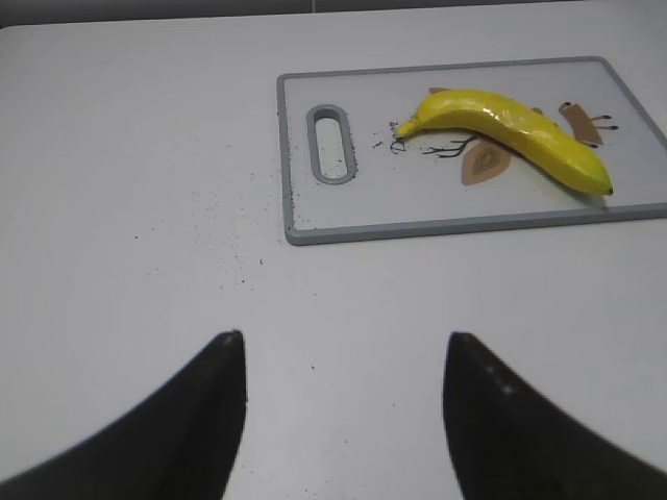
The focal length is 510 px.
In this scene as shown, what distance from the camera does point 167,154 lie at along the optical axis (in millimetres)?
486

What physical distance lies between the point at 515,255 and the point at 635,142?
7.15 inches

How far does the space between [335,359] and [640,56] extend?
0.480 m

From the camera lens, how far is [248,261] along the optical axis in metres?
0.404

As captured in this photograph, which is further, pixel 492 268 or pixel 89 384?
pixel 492 268

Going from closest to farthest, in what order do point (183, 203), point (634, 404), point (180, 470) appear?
point (180, 470)
point (634, 404)
point (183, 203)

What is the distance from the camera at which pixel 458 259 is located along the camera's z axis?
1.313 feet

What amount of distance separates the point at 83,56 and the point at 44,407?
423 millimetres

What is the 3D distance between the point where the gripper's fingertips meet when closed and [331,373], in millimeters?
232

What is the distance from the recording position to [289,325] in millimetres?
368

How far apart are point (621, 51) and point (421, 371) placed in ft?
1.469

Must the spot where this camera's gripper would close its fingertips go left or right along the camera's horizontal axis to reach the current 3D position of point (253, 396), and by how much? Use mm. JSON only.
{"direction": "left", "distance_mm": 56}

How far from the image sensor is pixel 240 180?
0.462 meters

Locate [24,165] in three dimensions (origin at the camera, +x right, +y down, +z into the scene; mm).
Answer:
(-291, -66, 481)

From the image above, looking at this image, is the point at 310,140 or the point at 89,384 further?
the point at 310,140

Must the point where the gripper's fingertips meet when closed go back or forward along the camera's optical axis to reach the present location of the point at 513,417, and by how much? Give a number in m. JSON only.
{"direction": "back", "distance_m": 0.038}

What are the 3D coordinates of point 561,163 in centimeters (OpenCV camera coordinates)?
(18.5, -6.0, 42.3)

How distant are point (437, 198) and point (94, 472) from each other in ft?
1.289

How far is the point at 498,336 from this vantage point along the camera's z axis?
357mm

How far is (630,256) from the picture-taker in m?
0.397

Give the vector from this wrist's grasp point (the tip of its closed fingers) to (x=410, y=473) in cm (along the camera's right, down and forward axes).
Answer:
(4.1, 10.8, 18.3)

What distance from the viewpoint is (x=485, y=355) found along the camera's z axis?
10.4cm

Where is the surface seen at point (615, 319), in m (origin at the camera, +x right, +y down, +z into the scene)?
(0.197, 0.059, 0.363)

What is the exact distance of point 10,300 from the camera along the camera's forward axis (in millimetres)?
387

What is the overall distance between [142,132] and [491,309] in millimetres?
367

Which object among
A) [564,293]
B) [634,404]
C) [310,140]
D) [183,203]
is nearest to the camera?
[634,404]

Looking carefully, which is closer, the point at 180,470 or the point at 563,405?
the point at 180,470
